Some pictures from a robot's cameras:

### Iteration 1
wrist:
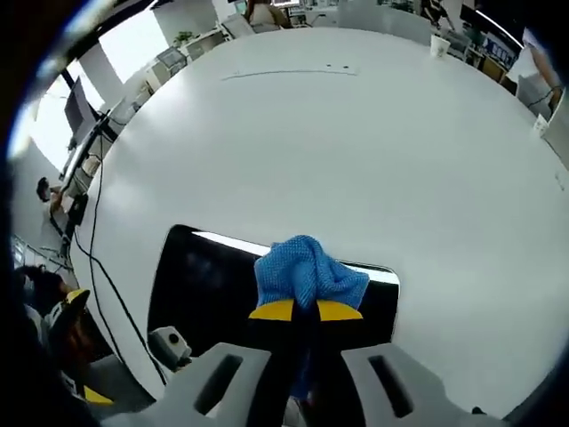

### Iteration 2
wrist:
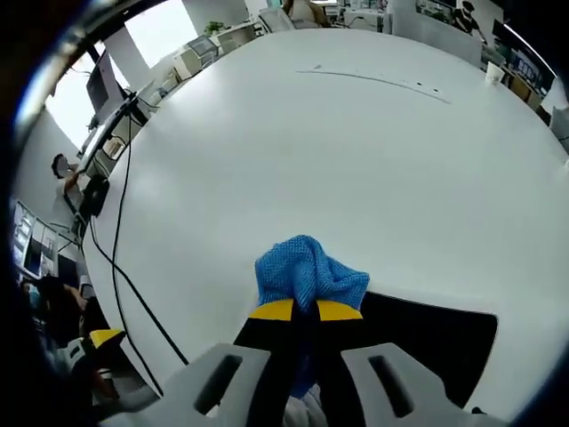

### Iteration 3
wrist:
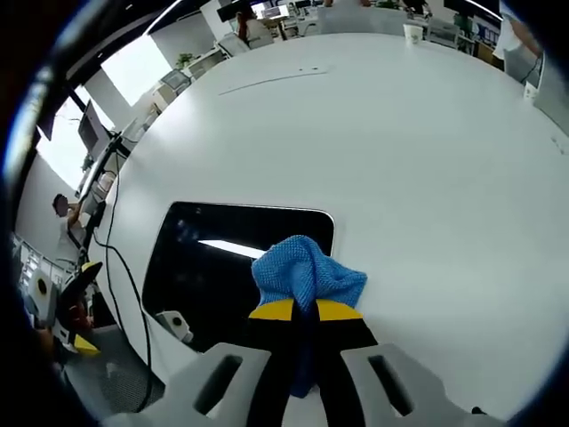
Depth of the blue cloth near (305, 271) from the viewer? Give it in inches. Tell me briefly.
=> Estimated at 4 in.
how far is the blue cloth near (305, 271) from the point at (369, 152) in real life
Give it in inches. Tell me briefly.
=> 6 in or so.
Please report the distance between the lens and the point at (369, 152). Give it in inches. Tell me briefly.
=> Its depth is about 7 in.
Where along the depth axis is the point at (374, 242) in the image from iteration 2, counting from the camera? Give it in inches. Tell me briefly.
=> Looks like 6 in.
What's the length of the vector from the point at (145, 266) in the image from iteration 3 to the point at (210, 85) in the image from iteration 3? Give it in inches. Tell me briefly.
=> My estimate is 24 in.
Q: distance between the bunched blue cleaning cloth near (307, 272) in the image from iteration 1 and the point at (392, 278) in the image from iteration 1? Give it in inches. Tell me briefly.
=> The distance is about 3 in.
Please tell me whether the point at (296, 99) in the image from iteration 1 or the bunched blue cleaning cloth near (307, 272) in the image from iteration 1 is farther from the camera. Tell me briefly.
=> The point at (296, 99) in the image from iteration 1.
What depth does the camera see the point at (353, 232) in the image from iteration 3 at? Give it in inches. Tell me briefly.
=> The camera is 6 in from the point at (353, 232) in the image from iteration 3.
